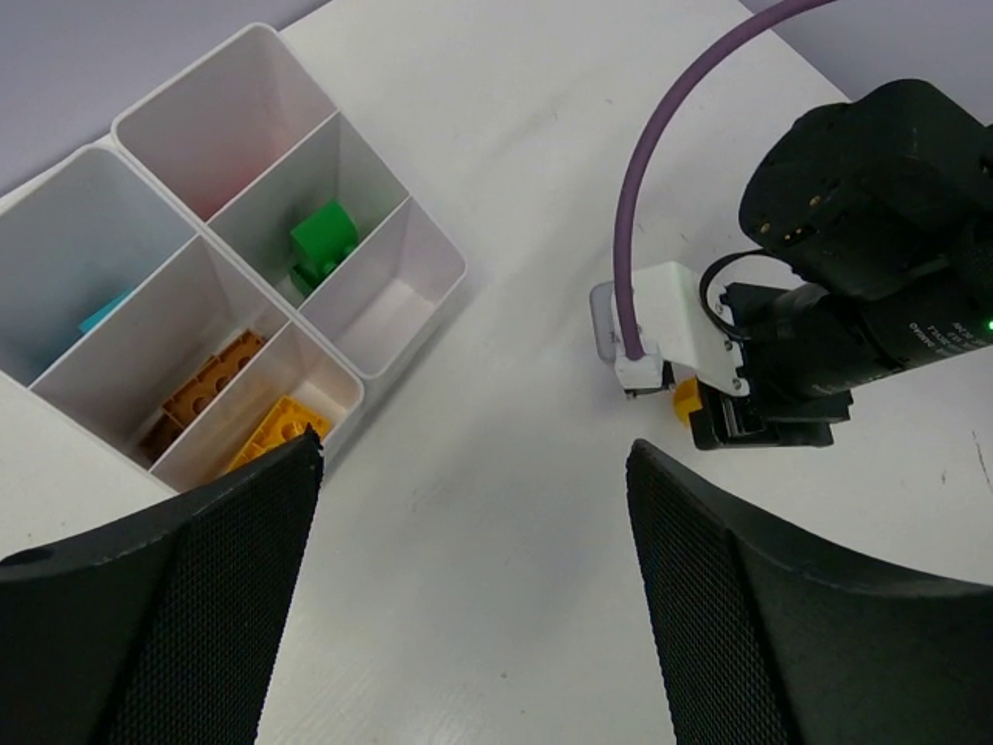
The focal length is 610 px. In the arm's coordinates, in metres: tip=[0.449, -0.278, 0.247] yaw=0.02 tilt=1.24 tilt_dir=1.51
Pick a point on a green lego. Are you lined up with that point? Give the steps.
Green lego: at (323, 241)
Going straight down, the gripper lands at: (398, 536)
Error right in the image ≈ -0.056 m
Error up in the image ≈ 0.148 m
Image right, in the arm's axes = (cos(yaw), sin(yaw)) = (cos(0.02), sin(0.02)) = (1.000, 0.020)
Image up, in the arm's axes = (-sin(yaw), cos(yaw)) = (-0.020, 1.000)
Move = error right × image right + error up × image up = -0.056 × (1.000, 0.020) + 0.148 × (-0.020, 1.000) = (-0.059, 0.147) m
Goal = tip + move = (0.449, -0.278) + (-0.059, 0.147) = (0.390, -0.131) m
Distance to move = √((-0.059)² + 0.147²) = 0.158 m
Lined up (within 0.02 m)? 0.158 ≥ 0.02, so no
